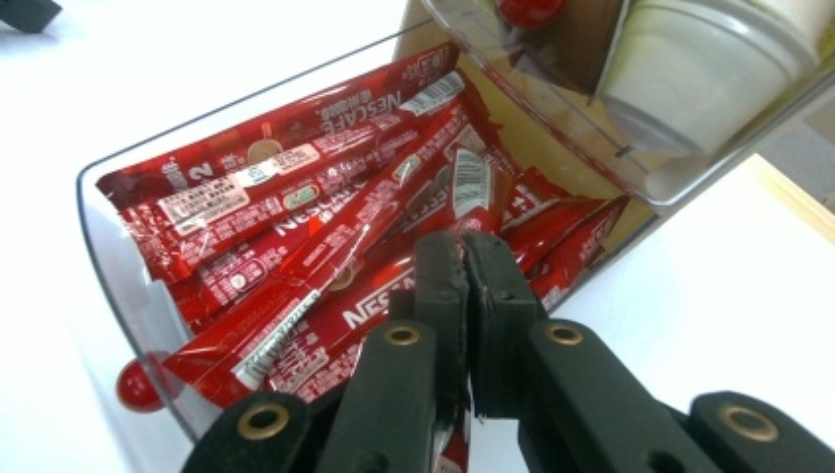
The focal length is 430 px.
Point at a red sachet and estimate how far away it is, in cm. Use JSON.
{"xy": [363, 97], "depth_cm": 17.0}
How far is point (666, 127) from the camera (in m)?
0.110
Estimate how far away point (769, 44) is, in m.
0.096
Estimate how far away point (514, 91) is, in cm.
13.3
